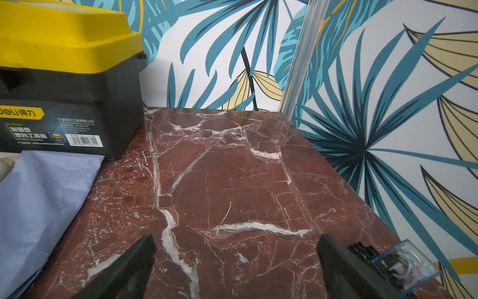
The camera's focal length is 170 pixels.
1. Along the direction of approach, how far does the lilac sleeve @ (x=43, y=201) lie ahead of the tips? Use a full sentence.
For the fingertips to be even with the lilac sleeve @ (x=43, y=201), the arm must advance 7.1 cm.
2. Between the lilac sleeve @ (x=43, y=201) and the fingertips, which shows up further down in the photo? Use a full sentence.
In the photo, the fingertips appear further down.
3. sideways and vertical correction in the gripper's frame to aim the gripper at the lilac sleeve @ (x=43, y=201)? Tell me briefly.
You'd move 20.5 cm to the left and 4.0 cm down.
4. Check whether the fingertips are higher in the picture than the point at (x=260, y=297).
Yes.
